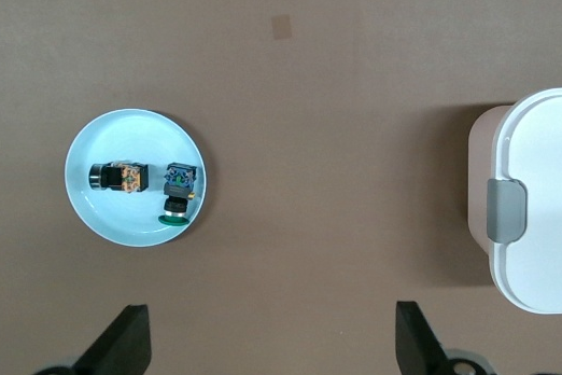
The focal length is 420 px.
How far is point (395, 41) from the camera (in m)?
0.54
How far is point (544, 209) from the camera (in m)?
0.41
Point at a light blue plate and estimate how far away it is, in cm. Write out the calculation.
Pixel: (127, 135)
Edge pixels: (65, 177), (205, 177)
Size in the image = 205 - 65 = 140 px
Actual size: about 18.3 cm
Depth = focal length * actual size / size in the image = 420 * 18.3 / 140 = 54.9 cm
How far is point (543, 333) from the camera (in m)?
0.60
